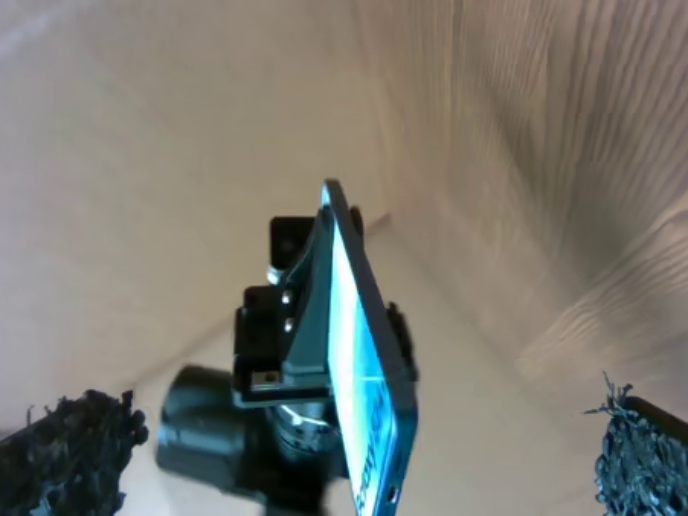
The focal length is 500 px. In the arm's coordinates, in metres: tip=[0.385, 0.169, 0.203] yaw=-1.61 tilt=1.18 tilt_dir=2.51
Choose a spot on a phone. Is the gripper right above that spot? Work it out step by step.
Phone: at (371, 383)
Where the gripper would land: right of the picture
Error right in the picture: about -0.004 m
Error up in the picture: about -0.071 m
Picture right, in the arm's axes = (cos(yaw), sin(yaw)) = (cos(-1.61), sin(-1.61)) = (-0.039, -0.999)
Picture up, in the arm's axes = (-sin(yaw), cos(yaw)) = (0.999, -0.039)
Move = error right * picture right + error up * picture up = -0.004 * (-0.039, -0.999) + (-0.071) * (0.999, -0.039) = (-0.071, 0.007) m
Goal = tip + move = (0.385, 0.169) + (-0.071, 0.007) = (0.314, 0.176) m
Length of the move = sqrt((-0.071)^2 + 0.007^2) = 0.071 m
Lined up (within 0.02 m)? 0.071 >= 0.02, so no
